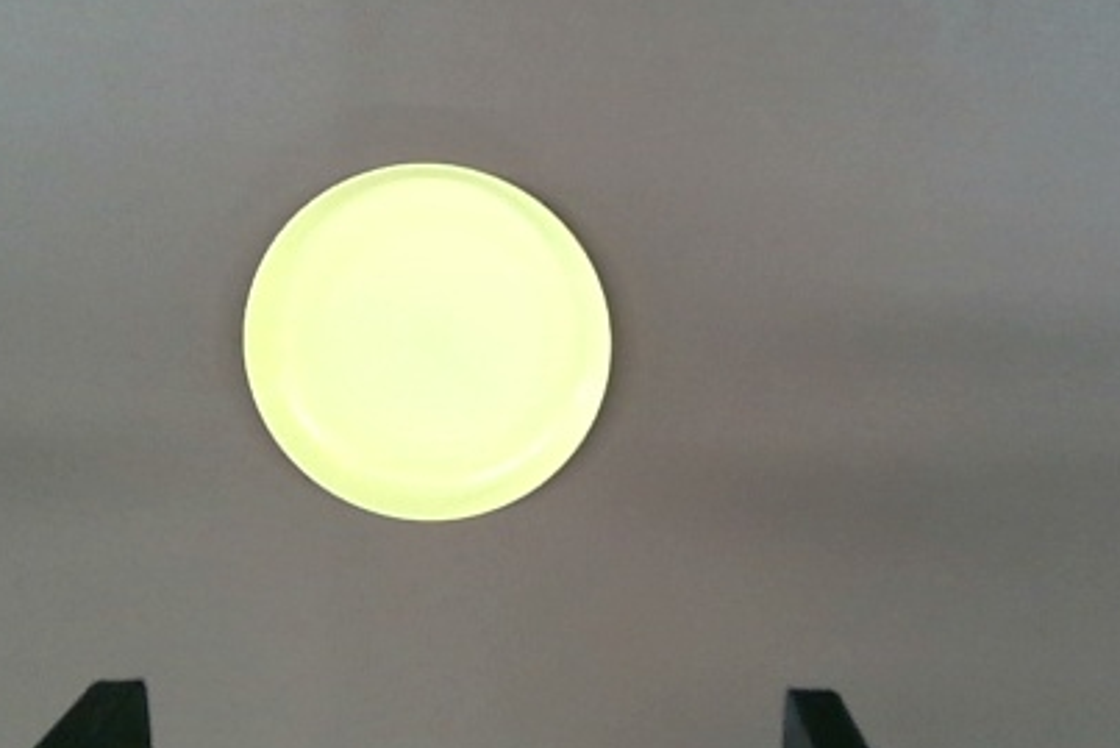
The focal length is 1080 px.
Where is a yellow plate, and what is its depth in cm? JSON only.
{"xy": [426, 318], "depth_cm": 55.4}
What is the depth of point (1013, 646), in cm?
59.7
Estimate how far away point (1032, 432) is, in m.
0.573
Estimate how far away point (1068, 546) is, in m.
0.586
